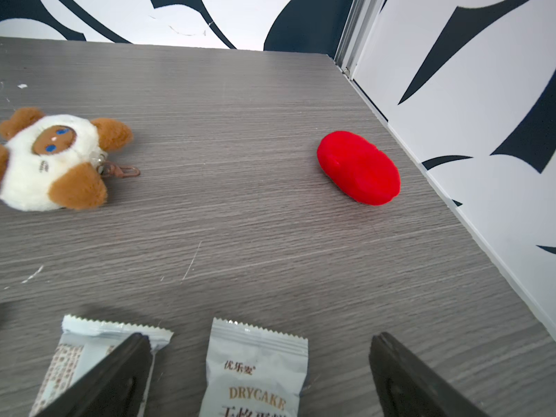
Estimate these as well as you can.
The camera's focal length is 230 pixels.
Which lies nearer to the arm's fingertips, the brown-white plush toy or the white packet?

The white packet

